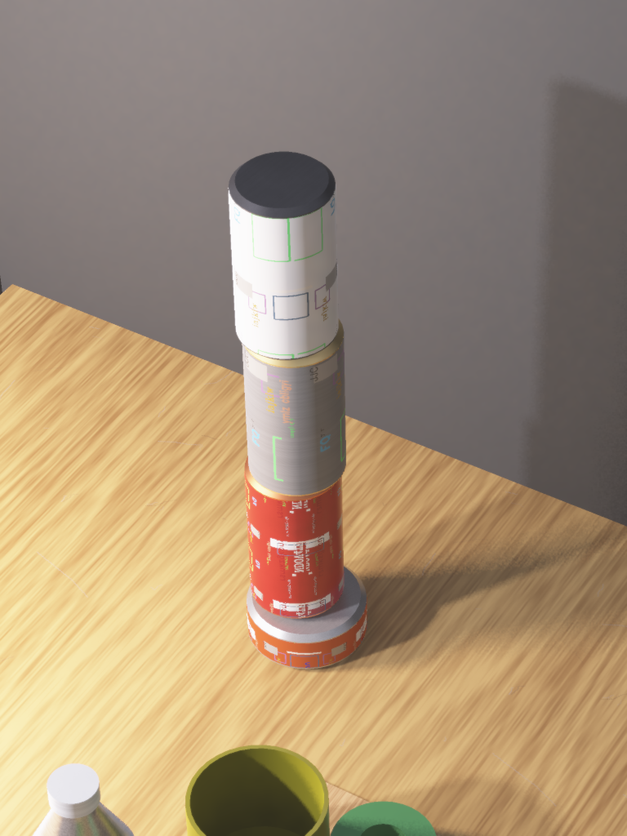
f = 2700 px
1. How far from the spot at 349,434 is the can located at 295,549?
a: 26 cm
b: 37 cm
a
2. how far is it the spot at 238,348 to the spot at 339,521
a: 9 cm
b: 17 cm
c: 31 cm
c
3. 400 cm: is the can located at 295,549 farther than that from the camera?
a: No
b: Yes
a
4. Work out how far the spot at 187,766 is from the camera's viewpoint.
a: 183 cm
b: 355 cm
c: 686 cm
a
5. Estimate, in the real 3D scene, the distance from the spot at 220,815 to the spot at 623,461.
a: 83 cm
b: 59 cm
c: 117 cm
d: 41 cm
d
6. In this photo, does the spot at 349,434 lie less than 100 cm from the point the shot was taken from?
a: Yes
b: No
b
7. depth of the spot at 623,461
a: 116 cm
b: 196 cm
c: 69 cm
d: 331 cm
b
